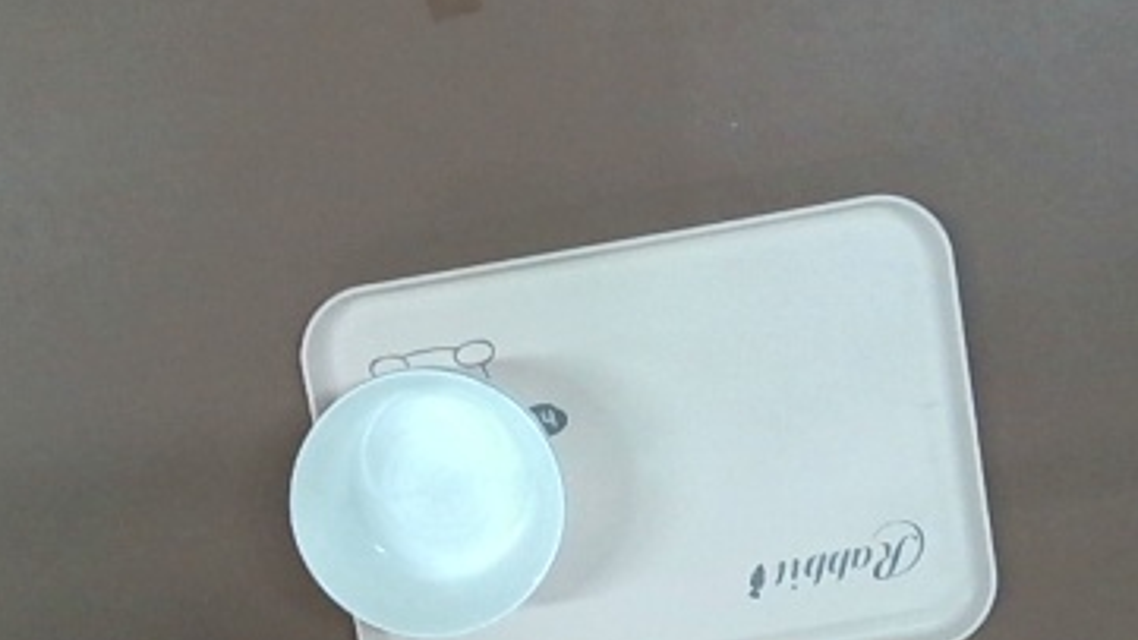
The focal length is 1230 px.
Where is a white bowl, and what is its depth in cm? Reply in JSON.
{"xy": [427, 483], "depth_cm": 57.0}
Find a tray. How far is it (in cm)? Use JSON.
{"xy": [748, 389], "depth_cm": 57.6}
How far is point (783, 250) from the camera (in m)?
0.567
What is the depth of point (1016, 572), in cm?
58.6
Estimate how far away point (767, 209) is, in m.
0.567
